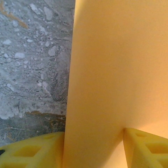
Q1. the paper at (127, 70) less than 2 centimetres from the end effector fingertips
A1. No

